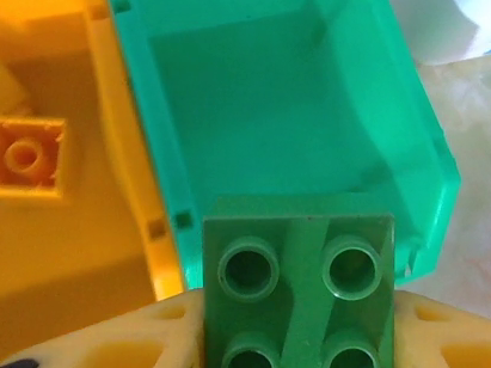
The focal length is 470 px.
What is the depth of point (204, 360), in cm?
7.3
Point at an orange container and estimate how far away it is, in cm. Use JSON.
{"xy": [31, 271], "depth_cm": 22.1}
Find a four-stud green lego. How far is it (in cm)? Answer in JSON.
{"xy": [296, 311], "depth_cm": 7.5}
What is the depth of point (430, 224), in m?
0.22
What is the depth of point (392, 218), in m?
0.08
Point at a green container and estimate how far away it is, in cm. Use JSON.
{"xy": [413, 109], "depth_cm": 20.7}
